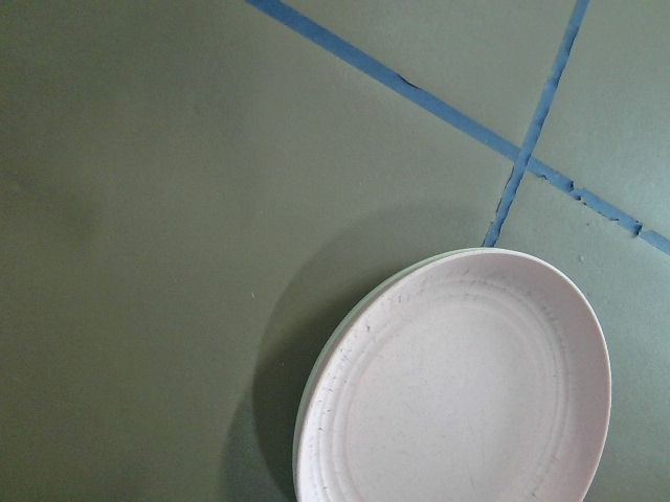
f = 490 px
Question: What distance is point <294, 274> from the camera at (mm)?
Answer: It's 280 mm away.

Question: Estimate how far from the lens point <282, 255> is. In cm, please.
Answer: It's roughly 28 cm from the lens.

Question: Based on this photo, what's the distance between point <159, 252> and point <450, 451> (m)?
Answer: About 0.22 m apart.

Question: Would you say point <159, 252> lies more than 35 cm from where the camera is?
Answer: no

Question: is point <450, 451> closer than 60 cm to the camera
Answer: yes

